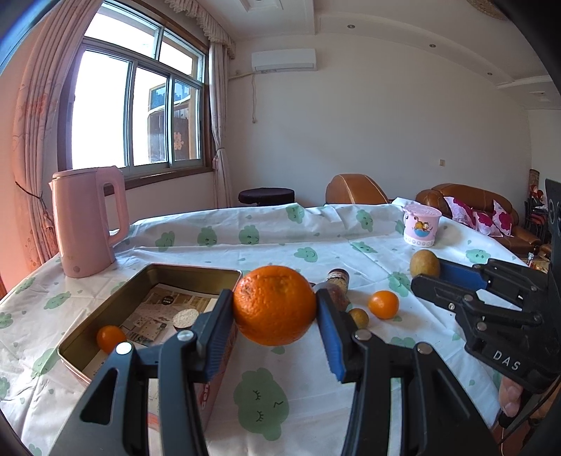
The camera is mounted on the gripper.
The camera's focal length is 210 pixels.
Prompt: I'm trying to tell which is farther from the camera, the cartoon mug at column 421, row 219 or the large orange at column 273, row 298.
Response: the cartoon mug

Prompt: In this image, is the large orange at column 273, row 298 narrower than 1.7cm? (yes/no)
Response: no

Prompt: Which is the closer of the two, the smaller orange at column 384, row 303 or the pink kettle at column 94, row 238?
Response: the smaller orange

